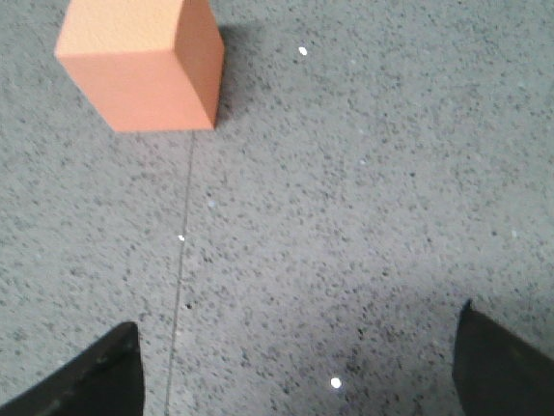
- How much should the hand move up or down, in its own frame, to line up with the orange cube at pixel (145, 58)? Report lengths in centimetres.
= up: 6.3
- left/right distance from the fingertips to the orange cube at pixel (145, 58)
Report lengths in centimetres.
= left: 7.2
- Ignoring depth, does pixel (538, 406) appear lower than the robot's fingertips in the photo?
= yes
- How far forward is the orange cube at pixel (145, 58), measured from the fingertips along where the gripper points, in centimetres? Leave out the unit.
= 13.9
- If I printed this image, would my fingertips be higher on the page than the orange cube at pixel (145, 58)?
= no
